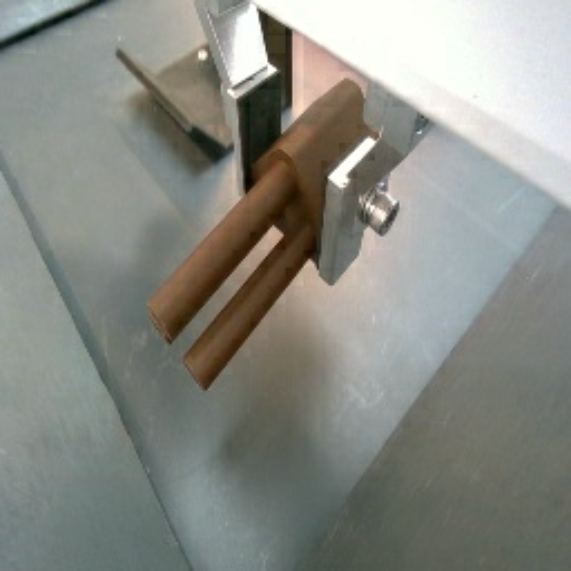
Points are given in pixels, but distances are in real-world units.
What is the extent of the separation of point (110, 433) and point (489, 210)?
0.900ft

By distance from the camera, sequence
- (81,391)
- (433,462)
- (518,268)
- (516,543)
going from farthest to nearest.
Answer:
(518,268) → (81,391) → (433,462) → (516,543)

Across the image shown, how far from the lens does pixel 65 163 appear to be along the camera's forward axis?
299mm

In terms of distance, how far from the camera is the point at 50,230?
265 millimetres

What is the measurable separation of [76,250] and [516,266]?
30.4cm

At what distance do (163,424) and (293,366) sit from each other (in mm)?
78

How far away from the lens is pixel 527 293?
197 mm

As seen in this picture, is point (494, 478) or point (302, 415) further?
point (302, 415)

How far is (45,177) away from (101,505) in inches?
9.16

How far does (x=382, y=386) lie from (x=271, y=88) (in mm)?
137

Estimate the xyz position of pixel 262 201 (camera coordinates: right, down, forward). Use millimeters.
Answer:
(-6, -22, 120)

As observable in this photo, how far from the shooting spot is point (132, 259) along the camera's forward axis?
249mm

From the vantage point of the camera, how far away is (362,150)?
10.8cm

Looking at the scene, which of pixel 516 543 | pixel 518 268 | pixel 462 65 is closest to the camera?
pixel 462 65

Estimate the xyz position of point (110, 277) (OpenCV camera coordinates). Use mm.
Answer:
(-118, -4, 243)

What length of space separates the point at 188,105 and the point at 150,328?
172 millimetres

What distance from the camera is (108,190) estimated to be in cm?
28.2

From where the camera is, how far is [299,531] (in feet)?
0.555

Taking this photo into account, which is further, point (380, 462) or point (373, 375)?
point (373, 375)

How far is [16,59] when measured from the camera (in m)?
0.380

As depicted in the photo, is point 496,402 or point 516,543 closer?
point 516,543

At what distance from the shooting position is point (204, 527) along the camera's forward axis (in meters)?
0.172

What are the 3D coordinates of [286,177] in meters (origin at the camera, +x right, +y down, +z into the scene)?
(0.003, -0.029, 0.123)
